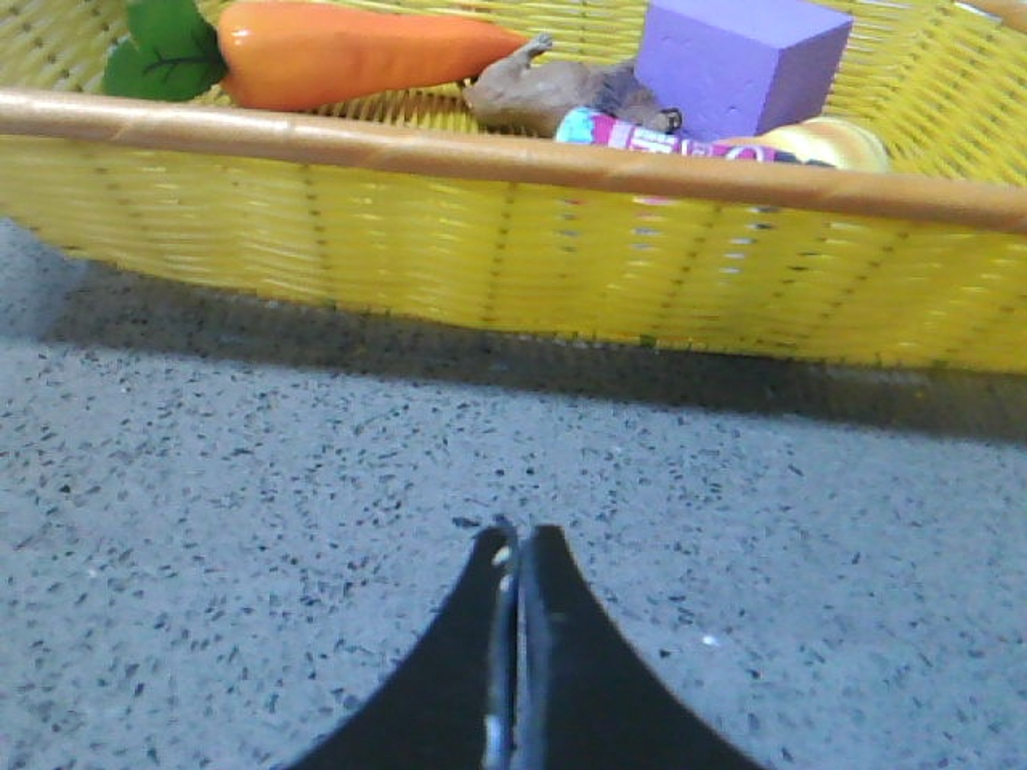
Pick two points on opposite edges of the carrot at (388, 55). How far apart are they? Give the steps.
Real span ≈ 12.2 cm
Opposite edges: (223, 55), (506, 55)
Span in the image = 506 - 223 = 283 px
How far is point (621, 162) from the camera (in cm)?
16.1
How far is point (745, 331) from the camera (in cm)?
21.7
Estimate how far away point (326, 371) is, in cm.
21.0
